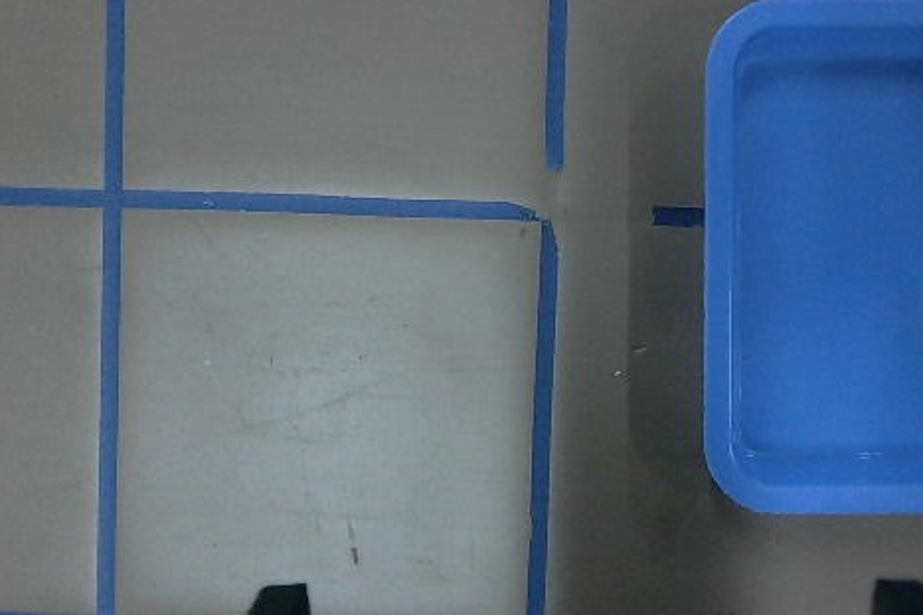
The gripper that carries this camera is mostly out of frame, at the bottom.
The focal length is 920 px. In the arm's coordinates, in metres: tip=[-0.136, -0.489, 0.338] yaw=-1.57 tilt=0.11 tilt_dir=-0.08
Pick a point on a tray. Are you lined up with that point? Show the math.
Tray: pixel (817, 376)
Where the gripper would land: (548, 363)
Offset right in the picture ≈ 0.149 m
Offset up in the picture ≈ -0.010 m
Picture right, in the arm's axes = (cos(yaw), sin(yaw)) = (cos(-1.57), sin(-1.57)) = (0.001, -1.000)
Picture up, in the arm's axes = (-sin(yaw), cos(yaw)) = (1.000, 0.001)
Move = offset right × picture right + offset up × picture up = 0.149 × (0.001, -1.000) + (-0.010) × (1.000, 0.001) = (-0.010, -0.149) m
Goal = tip + move = (-0.136, -0.489) + (-0.010, -0.149) = (-0.146, -0.638) m
Length of the move = √((-0.010)² + (-0.149)²) = 0.149 m
Lined up (within 0.02 m)? 0.149 ≥ 0.02, so no
